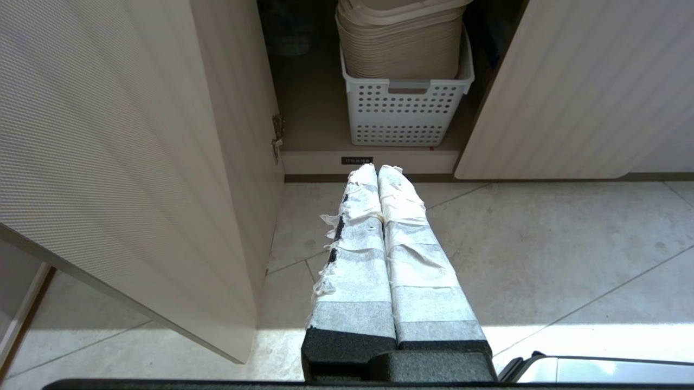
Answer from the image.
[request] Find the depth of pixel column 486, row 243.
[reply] 0.804 meters.
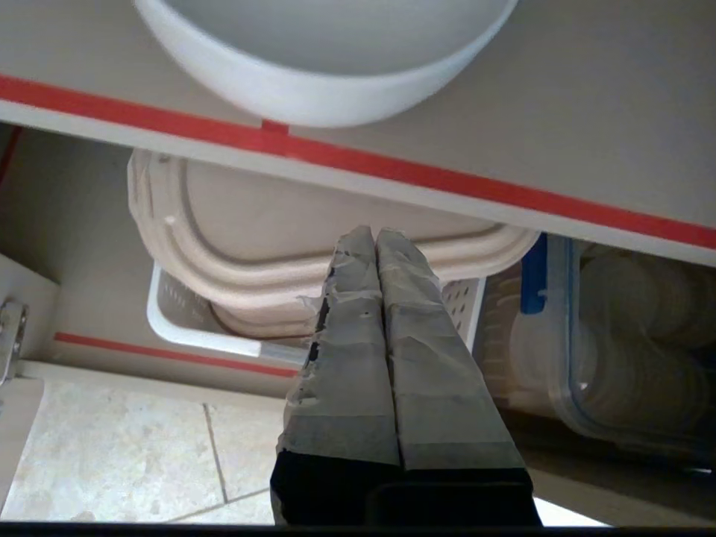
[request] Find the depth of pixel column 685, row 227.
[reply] 0.207 meters.
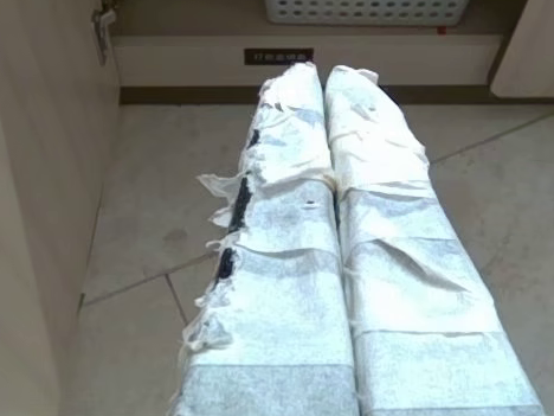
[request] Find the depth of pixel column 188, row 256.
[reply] 0.795 meters.
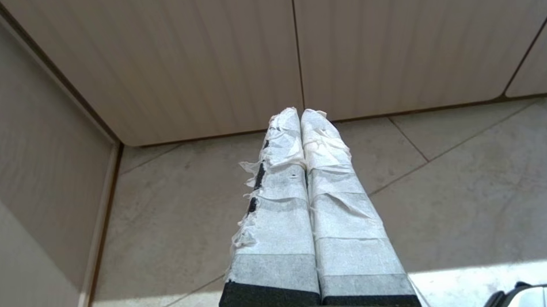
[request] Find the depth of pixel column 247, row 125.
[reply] 0.828 meters.
